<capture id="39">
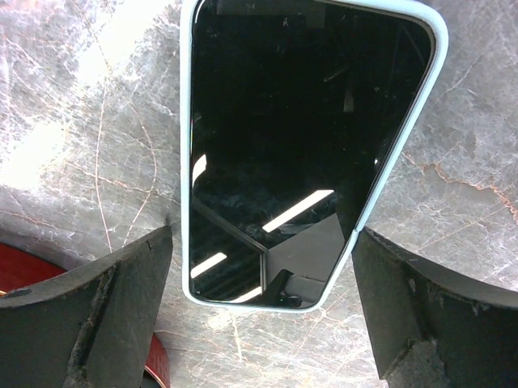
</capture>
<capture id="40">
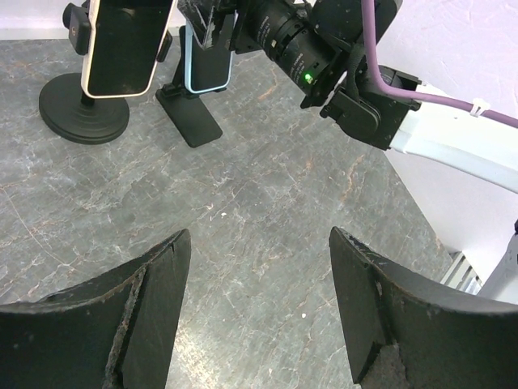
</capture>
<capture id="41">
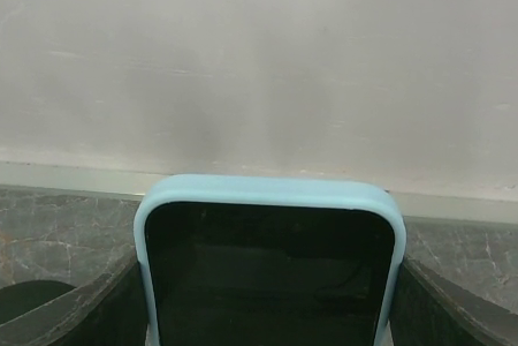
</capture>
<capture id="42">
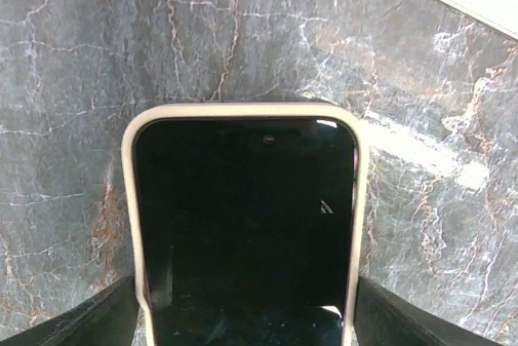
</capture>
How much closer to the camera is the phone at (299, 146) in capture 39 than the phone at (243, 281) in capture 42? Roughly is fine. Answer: 2 cm
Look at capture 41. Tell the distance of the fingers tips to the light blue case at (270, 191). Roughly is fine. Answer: 3 cm
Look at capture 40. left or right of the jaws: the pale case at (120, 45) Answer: left
